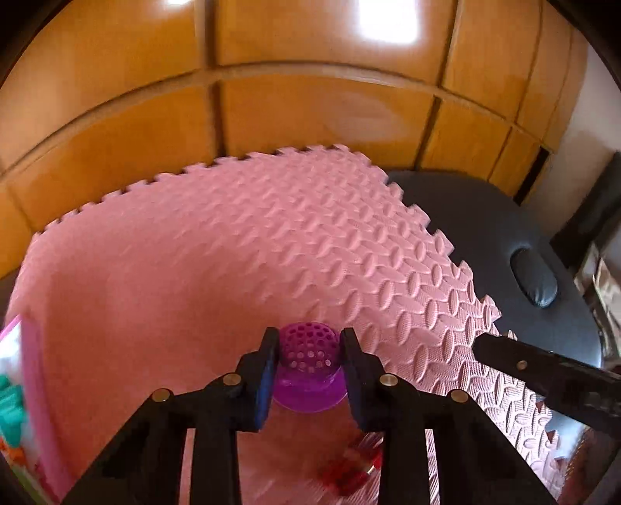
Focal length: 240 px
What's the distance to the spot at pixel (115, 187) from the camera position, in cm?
The depth is 24.5 cm.
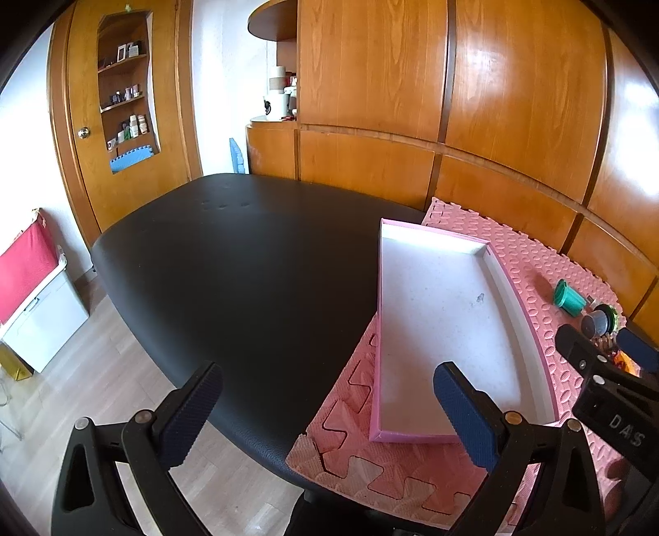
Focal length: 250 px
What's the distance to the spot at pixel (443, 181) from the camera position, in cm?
The depth is 50.2 cm.
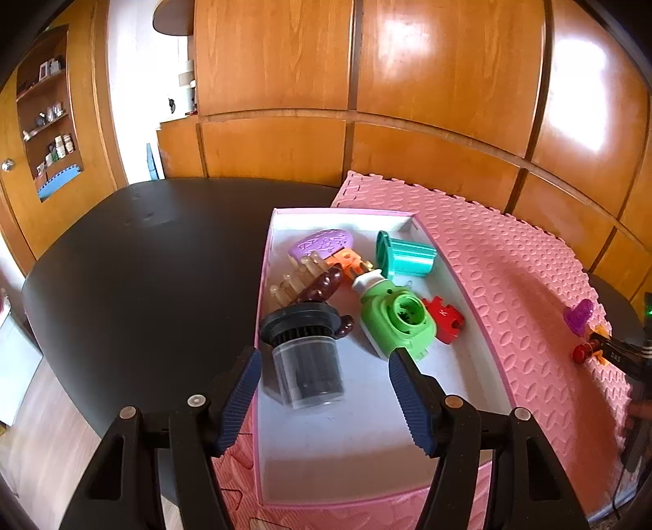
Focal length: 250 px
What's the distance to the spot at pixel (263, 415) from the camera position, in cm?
The depth is 15.5 cm.
